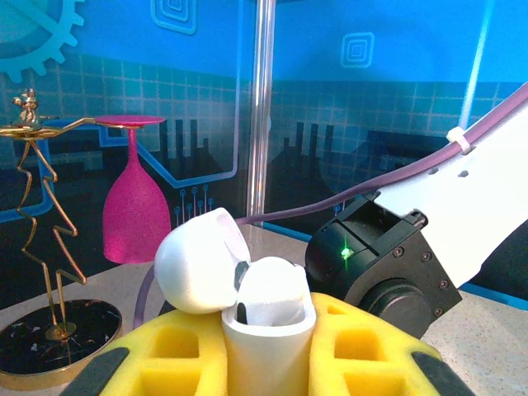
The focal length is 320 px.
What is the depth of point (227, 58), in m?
0.799
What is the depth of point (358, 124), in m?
0.771
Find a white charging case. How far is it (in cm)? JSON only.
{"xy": [202, 264], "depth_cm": 6.4}
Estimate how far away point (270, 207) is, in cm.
97.6
